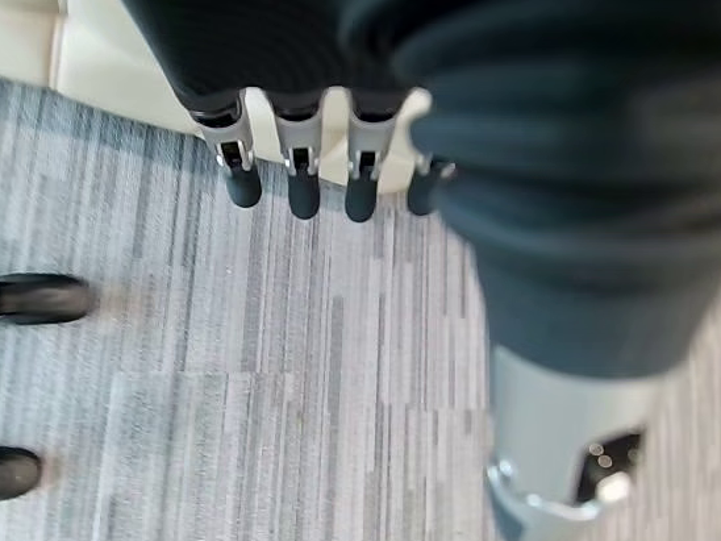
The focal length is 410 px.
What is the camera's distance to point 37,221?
55.2cm

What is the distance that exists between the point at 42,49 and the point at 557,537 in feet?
1.92

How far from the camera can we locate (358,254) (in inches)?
34.01

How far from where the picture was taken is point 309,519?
2.428 feet

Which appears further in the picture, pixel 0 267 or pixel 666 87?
pixel 0 267

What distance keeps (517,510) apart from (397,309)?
868 mm

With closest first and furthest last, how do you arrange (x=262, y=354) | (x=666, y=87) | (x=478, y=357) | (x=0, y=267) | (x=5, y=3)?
(x=666, y=87), (x=5, y=3), (x=0, y=267), (x=262, y=354), (x=478, y=357)

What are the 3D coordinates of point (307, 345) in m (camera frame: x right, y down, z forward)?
(-0.100, 0.141, 0.768)

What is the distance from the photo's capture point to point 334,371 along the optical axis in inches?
31.48

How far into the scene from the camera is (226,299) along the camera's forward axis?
27.02 inches

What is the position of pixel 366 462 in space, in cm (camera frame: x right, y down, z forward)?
(1.2, 39.1, 83.0)

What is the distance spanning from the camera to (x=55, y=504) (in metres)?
0.54

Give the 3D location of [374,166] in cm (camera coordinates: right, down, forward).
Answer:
(0.5, -3.7, 14.9)

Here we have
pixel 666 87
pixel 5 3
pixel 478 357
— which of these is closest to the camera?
pixel 666 87

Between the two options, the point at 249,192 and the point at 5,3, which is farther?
the point at 5,3

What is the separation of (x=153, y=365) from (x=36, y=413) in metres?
0.14

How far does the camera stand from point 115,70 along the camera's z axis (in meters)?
0.47

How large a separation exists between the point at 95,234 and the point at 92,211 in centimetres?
3.4

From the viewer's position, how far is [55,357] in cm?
55.1

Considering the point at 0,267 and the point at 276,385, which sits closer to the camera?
the point at 0,267

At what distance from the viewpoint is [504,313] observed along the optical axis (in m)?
0.05

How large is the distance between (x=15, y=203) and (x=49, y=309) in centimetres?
14.7

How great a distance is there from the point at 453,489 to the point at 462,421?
158 millimetres
